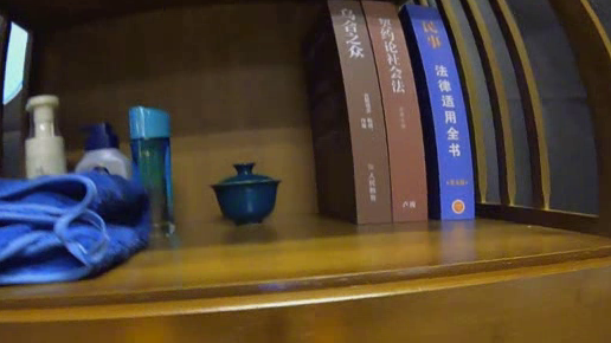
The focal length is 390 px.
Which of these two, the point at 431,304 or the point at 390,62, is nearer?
the point at 431,304

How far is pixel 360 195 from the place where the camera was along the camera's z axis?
1.129 ft

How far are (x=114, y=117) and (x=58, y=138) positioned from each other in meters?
0.124

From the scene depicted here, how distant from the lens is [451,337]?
5.52 inches

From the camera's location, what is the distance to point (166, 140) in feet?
1.152

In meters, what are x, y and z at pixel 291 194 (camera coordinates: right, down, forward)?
(-0.017, 0.033, 0.493)

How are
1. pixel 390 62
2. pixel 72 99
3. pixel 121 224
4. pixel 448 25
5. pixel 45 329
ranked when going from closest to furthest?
pixel 45 329 < pixel 121 224 < pixel 390 62 < pixel 448 25 < pixel 72 99

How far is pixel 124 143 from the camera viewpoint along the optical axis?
0.457 meters

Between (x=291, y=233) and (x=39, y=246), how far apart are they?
0.183 meters

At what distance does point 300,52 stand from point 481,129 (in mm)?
257

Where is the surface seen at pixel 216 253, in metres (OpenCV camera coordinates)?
(-0.051, 0.053, 0.213)

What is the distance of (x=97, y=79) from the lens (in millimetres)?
459

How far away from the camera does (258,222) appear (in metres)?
0.387

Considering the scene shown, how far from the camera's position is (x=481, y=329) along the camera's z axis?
0.469ft

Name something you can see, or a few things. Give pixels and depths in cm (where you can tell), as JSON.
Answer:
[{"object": "worktop", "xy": [381, 256]}, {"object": "small lidded cup", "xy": [244, 192], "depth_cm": 37.2}]

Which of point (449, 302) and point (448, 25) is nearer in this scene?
point (449, 302)

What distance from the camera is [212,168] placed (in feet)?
1.557

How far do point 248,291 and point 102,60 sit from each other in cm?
47.2
